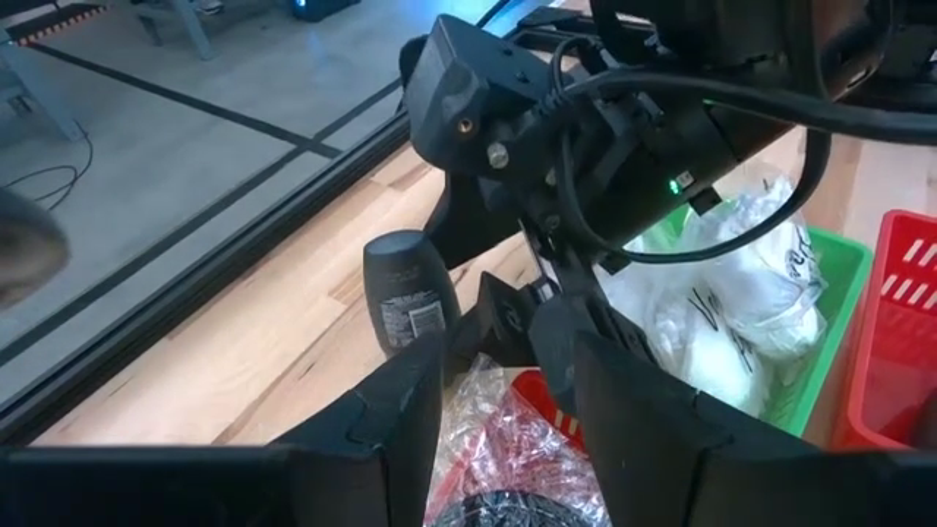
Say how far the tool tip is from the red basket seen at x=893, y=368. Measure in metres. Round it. 0.26
